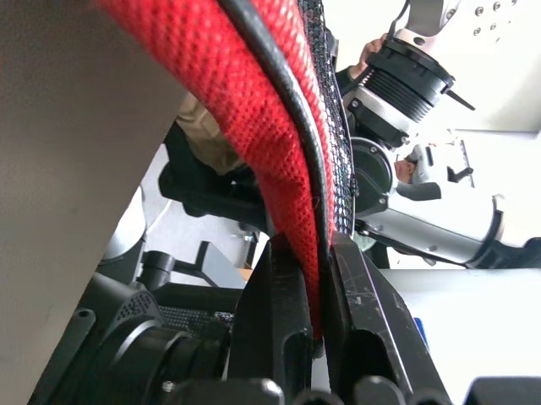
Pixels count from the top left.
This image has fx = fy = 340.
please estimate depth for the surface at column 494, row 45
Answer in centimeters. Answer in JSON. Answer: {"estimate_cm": 21.0}
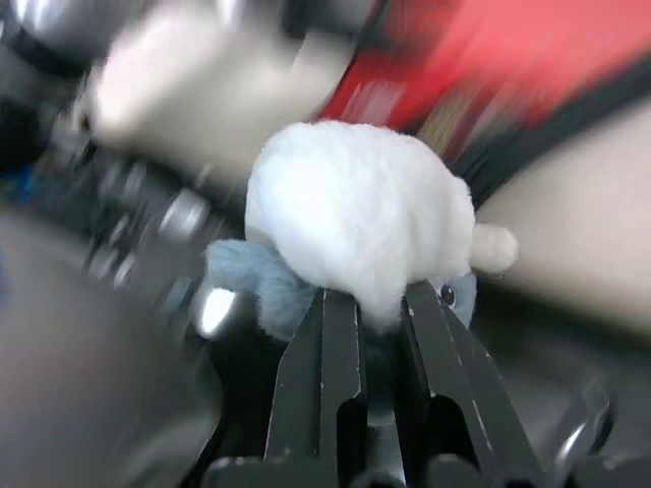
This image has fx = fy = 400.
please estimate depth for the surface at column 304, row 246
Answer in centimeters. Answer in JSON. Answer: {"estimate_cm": 7.8}
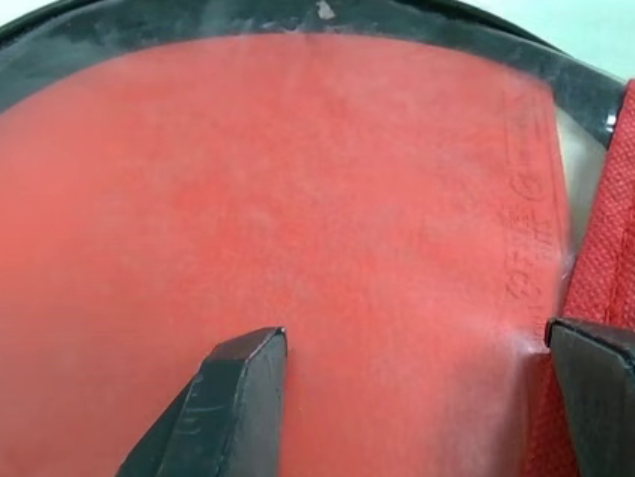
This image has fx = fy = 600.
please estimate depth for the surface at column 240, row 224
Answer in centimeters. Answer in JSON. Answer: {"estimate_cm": 13.1}
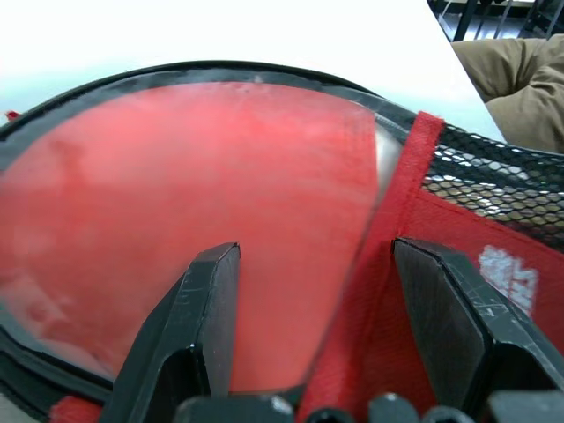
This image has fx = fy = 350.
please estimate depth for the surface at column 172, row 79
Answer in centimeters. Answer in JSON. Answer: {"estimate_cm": 17.1}
